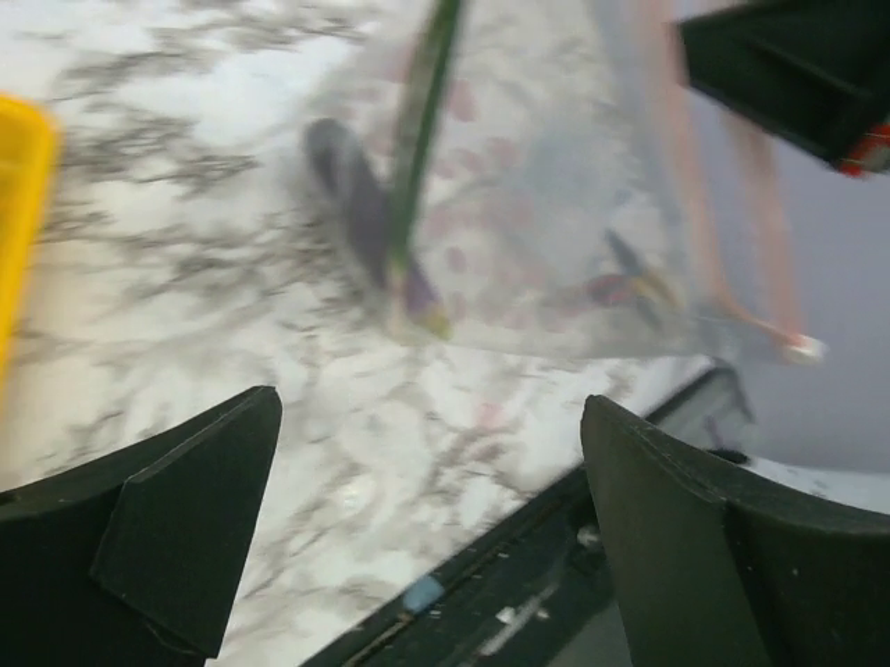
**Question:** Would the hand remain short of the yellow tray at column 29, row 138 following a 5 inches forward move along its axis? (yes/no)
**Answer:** yes

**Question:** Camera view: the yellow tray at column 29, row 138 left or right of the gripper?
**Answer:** The yellow tray at column 29, row 138? left.

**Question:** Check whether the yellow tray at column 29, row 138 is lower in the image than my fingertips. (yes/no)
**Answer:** No.

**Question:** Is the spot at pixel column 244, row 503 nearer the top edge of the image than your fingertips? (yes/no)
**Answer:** No.

